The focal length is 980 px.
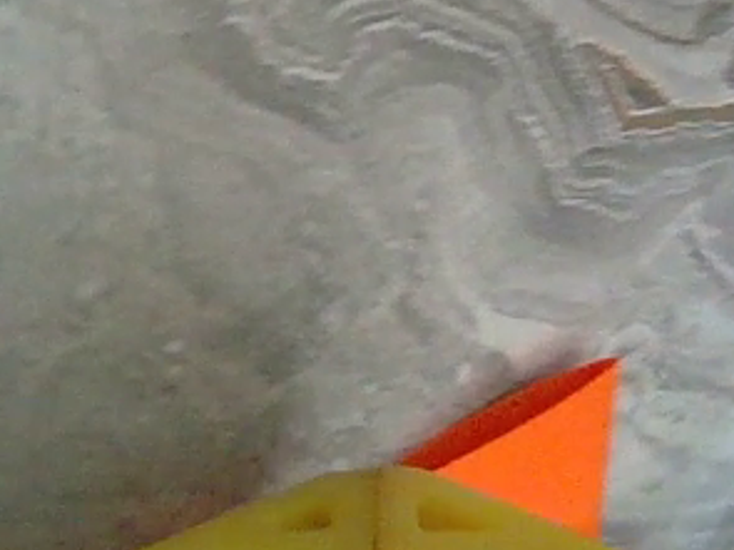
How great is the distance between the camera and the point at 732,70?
131 mm

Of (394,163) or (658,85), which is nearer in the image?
(394,163)

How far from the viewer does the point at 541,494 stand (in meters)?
0.13

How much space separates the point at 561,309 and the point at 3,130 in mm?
77

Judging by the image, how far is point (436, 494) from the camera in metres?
0.09

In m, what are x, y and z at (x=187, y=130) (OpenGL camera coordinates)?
(-0.014, 0.012, -0.077)

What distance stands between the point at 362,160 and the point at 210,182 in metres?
0.02

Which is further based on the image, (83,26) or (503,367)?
(503,367)

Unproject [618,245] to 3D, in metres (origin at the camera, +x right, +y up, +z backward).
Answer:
(0.033, 0.004, -0.127)

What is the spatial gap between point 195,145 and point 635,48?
0.198ft

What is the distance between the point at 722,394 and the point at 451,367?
7.6cm

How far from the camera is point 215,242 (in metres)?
0.08

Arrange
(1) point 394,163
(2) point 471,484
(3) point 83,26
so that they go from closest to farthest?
(3) point 83,26, (1) point 394,163, (2) point 471,484

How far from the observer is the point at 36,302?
2.92 inches

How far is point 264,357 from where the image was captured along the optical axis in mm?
92

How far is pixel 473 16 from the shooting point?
0.09m

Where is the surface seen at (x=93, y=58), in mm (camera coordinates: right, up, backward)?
(-20, 16, -69)

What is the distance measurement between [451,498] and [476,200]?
33mm

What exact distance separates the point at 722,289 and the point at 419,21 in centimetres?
8.7

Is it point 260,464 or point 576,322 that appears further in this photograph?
point 576,322

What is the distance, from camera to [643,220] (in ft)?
0.42

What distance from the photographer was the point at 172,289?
3.24 inches

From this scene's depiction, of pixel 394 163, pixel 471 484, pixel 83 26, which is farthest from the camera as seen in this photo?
pixel 471 484
